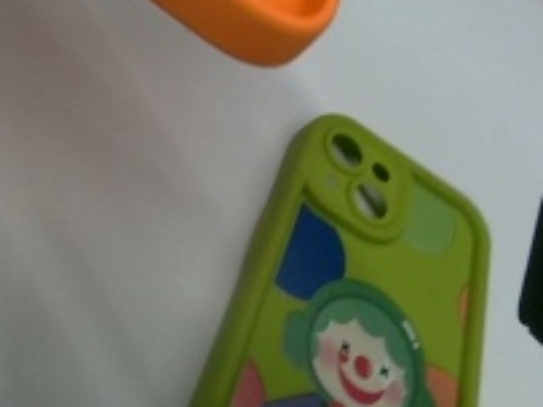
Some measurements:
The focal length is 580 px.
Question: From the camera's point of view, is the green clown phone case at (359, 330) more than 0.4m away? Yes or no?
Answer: no

